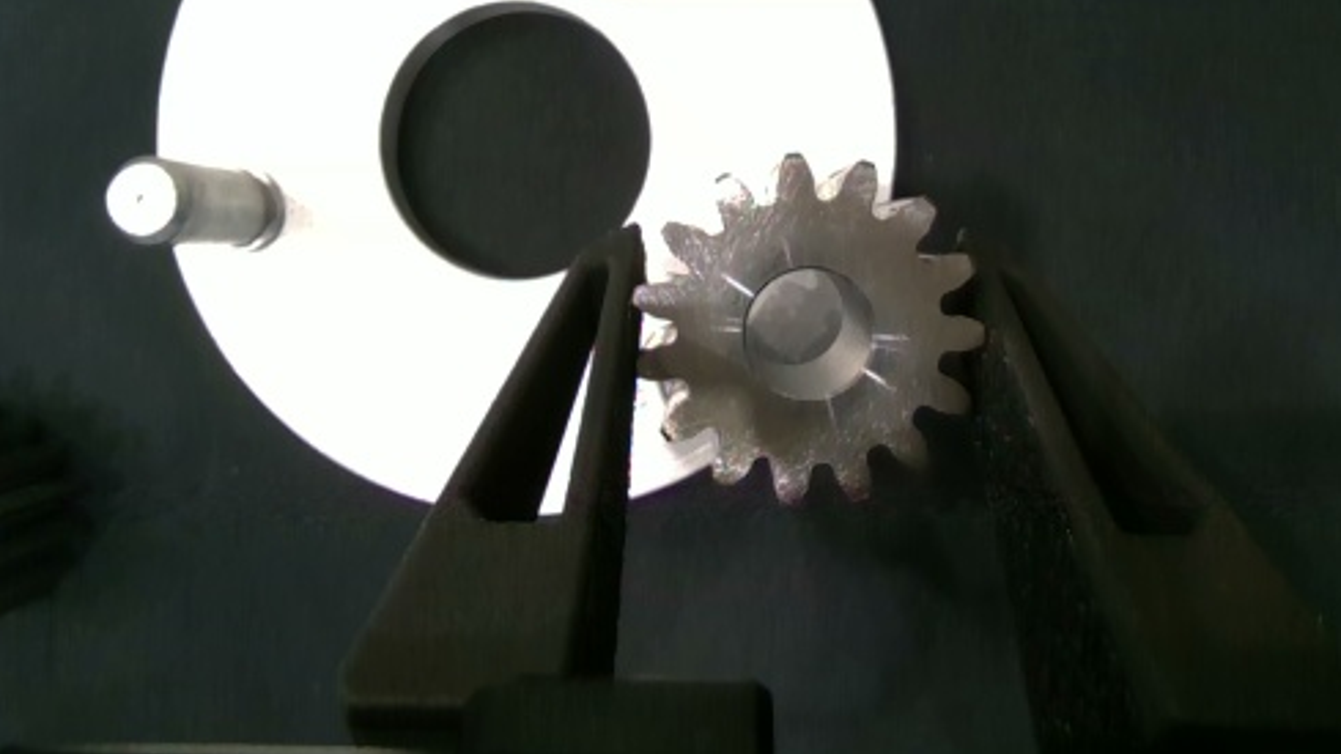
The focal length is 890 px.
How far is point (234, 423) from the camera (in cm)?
17.4
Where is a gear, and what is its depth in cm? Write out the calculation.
Location: (815, 330)
Edges: (797, 156), (821, 463)
Size in the image = √((821 − 797)² + (463 − 156)²) = 308 px
Actual size ≈ 3.6 cm
Distance from the camera = focal length × actual size ÷ size in the image = 890 × 3.6 ÷ 308 = 10.4 cm
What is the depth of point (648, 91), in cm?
15.8
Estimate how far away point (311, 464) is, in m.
0.173
